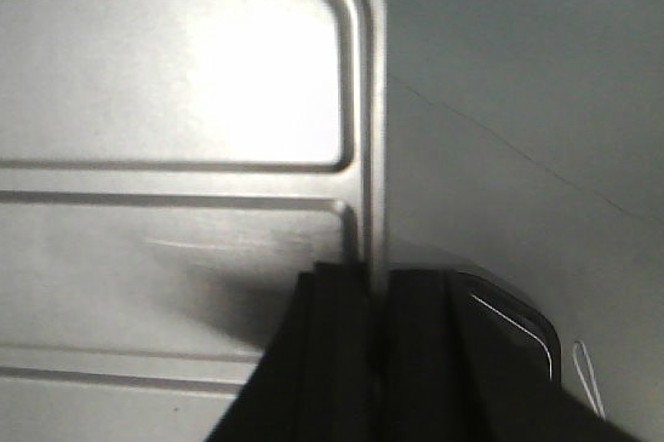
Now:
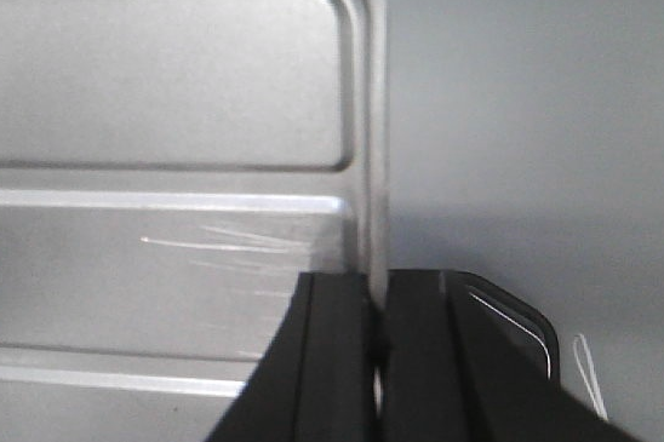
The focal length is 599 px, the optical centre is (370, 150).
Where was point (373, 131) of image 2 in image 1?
moved
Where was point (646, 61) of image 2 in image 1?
[647, 61]
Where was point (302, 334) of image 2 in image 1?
on the gripper
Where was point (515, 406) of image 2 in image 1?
on the gripper
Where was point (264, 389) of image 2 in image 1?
on the gripper
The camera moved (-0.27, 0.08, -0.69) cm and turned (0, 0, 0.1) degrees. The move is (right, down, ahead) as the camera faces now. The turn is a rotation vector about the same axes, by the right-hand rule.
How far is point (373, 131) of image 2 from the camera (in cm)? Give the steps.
Match in image 1: it moved, so can't triangulate
Estimated depth ≈ 11.7 cm
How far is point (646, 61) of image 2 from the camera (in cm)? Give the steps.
Match in image 1: (647, 61)
Lens distortion: small
Without the rotation = (647, 61) rotated by (0, 0, -0.1) degrees = (647, 61)
Disparity in x = 647 - 646 = 1 px, too small to triangulate
Estimated depth ≈ 91.3 cm
